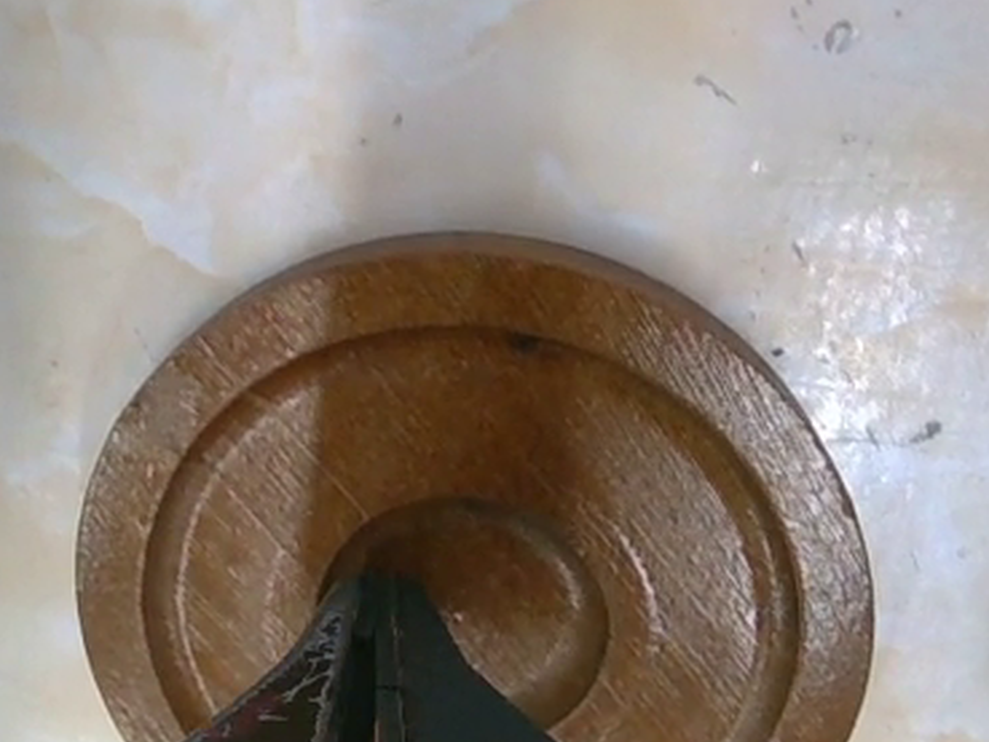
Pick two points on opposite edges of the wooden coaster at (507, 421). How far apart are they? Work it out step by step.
True span ≈ 10.1 cm
Edge pixels: (89, 491), (852, 517)
Span in pixels = √((852 − 89)² + (517 − 491)²) = 763 px
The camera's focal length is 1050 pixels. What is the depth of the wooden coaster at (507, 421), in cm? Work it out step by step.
Depth = focal length × true span ÷ span in pixels = 1050 × 10.1 ÷ 763 = 13.9 cm
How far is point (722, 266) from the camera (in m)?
0.131
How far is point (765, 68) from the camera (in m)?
0.122
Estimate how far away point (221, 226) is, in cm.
13.7
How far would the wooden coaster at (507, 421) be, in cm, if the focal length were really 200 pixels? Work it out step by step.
Depth = focal length × true span ÷ span in pixels = 200 × 10.1 ÷ 763 = 2.6 cm
